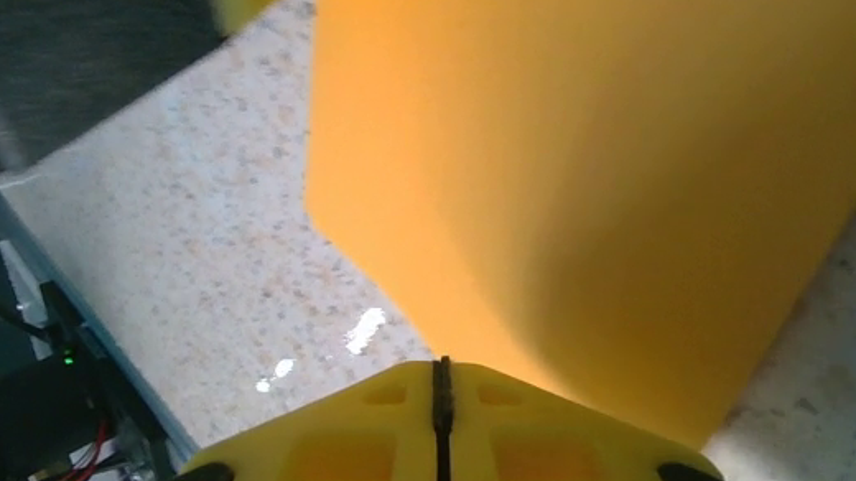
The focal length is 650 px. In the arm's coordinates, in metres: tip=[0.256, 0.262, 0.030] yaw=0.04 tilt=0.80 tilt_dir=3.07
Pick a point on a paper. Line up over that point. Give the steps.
Paper: at (646, 83)
Where the gripper would land: (544, 324)
Gap right in the picture ≈ 0.014 m
Gap up in the picture ≈ 0.044 m
Picture right, in the arm's axes = (cos(yaw), sin(yaw)) = (cos(0.04), sin(0.04)) = (0.999, 0.040)
Picture up, in the arm's axes = (-sin(yaw), cos(yaw)) = (-0.040, 0.999)
Move = gap right × picture right + gap up × picture up = 0.014 × (0.999, 0.040) + 0.044 × (-0.040, 0.999) = (0.012, 0.045) m
Goal = tip + move = (0.256, 0.262) + (0.012, 0.045) = (0.268, 0.307) m
Length of the move = √(0.012² + 0.045²) = 0.047 m
Already lined up (within 0.02 m)? 0.047 ≥ 0.02, so no
